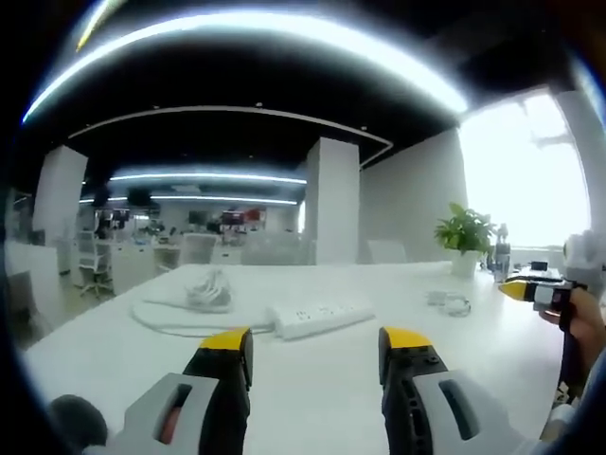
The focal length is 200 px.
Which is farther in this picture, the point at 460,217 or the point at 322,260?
the point at 322,260

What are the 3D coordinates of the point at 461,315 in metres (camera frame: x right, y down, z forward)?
(0.310, 0.158, 0.306)

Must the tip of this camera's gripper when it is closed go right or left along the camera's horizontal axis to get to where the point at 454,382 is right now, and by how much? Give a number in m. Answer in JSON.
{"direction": "right", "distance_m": 0.055}

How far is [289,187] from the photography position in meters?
5.12

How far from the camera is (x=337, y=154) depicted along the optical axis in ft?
10.07

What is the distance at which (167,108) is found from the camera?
6.177 ft

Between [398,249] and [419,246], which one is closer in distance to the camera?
[398,249]

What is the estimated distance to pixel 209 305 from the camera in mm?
358

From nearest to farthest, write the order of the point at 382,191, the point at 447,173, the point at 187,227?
1. the point at 447,173
2. the point at 382,191
3. the point at 187,227

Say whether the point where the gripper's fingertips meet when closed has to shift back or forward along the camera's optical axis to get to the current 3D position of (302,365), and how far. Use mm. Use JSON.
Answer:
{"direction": "forward", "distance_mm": 72}

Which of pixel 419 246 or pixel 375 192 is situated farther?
pixel 375 192

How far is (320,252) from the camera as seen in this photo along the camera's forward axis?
2.99m

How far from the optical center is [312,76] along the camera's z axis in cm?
173.7

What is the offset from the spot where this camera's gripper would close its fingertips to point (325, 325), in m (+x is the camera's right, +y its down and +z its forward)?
(0.025, 0.088, 0.175)

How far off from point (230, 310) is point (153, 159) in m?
4.89

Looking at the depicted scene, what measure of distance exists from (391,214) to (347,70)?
252.2cm

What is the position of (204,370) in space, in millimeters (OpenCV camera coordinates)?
(-44, 55, 61)

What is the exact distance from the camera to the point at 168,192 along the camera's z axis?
4.15 metres

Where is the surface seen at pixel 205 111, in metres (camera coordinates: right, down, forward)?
(-1.529, -1.843, 2.205)

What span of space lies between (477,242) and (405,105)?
221.8cm

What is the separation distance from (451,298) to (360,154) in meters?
3.77

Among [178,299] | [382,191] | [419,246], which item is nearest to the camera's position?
[178,299]

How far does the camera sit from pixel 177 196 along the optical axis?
4271 millimetres

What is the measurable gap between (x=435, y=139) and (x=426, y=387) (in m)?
3.28

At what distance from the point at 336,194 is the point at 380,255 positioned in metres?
1.75

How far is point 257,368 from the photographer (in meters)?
0.18

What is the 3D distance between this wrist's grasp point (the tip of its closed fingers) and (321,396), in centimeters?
9.6
